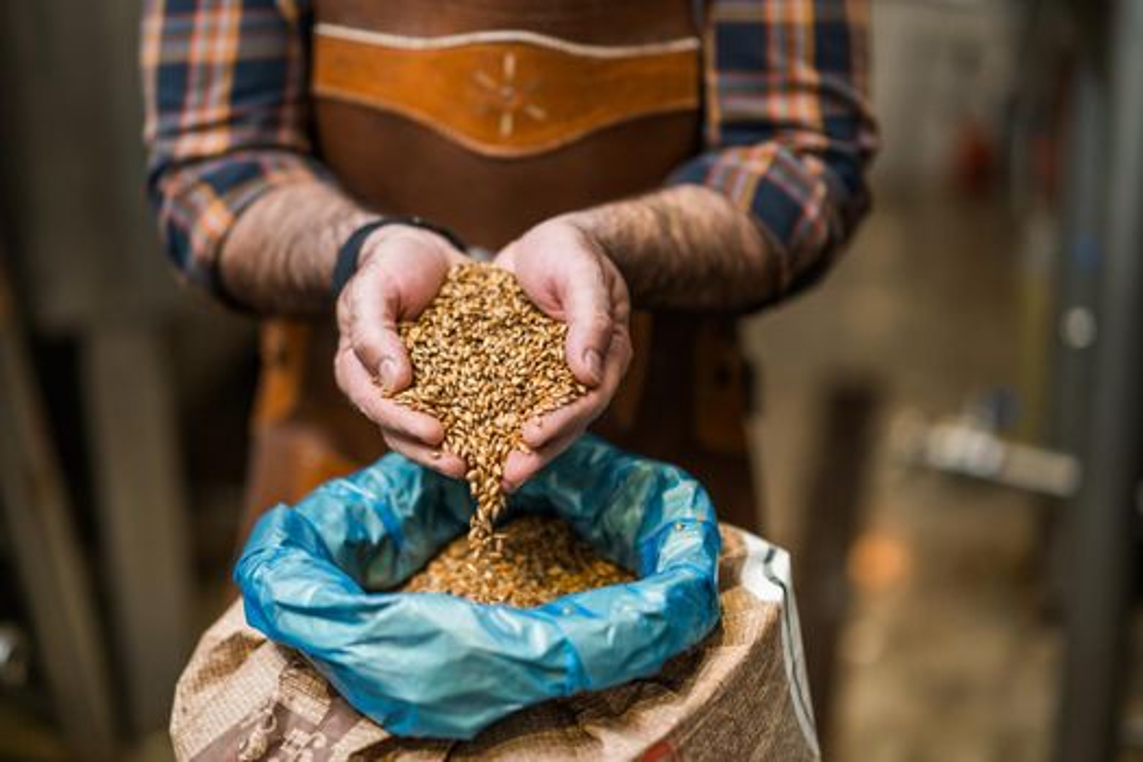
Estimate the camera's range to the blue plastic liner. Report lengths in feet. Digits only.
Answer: 4.8
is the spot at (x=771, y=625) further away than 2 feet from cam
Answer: yes
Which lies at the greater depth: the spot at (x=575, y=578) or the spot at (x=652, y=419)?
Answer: spot at (x=652, y=419)
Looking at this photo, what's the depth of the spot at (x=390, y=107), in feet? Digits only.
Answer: 6.3
